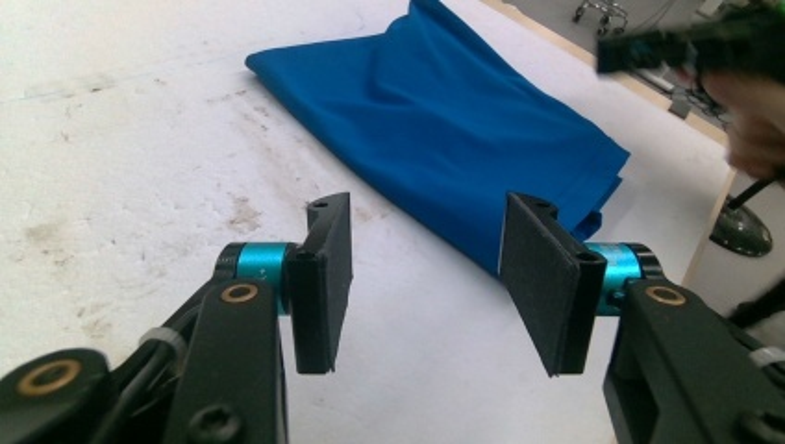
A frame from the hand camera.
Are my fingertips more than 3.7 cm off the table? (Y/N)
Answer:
Y
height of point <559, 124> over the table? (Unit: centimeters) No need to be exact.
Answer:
2 cm
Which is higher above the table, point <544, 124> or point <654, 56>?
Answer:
point <654, 56>
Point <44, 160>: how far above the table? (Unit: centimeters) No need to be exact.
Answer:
0 cm
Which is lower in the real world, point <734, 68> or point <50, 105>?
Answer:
point <50, 105>
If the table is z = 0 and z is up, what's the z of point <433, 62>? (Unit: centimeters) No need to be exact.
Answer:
2 cm
